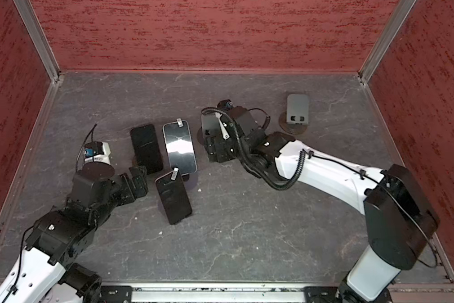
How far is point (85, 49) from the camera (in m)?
1.19
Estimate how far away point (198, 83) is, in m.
1.21
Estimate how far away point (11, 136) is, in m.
1.00
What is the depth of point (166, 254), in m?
0.83
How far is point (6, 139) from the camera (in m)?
0.98
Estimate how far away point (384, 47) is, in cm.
115.2
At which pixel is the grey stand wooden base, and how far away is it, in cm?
(297, 104), 103.8 cm
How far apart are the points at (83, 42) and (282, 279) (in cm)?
96.4
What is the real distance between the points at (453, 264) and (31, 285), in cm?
100.7
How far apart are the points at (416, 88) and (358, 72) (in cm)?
29.0
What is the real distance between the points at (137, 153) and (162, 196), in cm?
16.0
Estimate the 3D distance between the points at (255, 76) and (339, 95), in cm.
30.8
